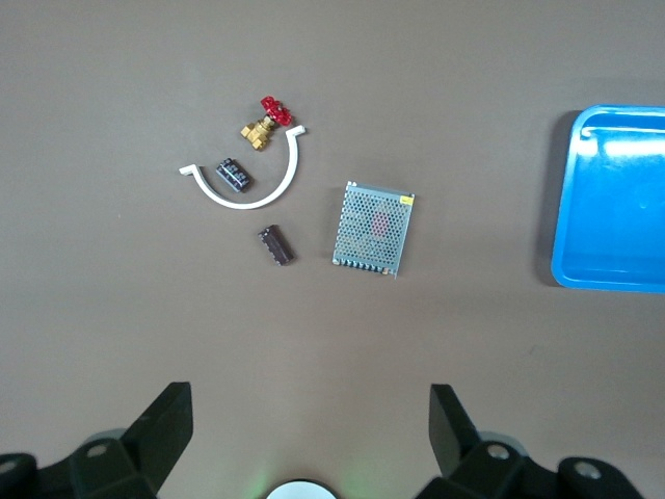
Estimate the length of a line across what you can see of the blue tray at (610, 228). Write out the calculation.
Real size ~ 26.3 cm
Opposite edges: (607, 289), (614, 107)
Size in pixels = sqrt((614 - 607)**2 + (289 - 107)**2) = 182 px
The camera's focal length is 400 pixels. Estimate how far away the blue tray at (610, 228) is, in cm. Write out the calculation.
Distance from the camera = focal length * real size / size in pixels = 400 * 26.3 / 182 = 57.8 cm
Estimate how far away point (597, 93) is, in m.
0.583
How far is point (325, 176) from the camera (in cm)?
62.2
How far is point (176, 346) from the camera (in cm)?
68.2
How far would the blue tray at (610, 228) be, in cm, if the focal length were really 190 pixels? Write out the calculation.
Distance from the camera = focal length * real size / size in pixels = 190 * 26.3 / 182 = 27.5 cm
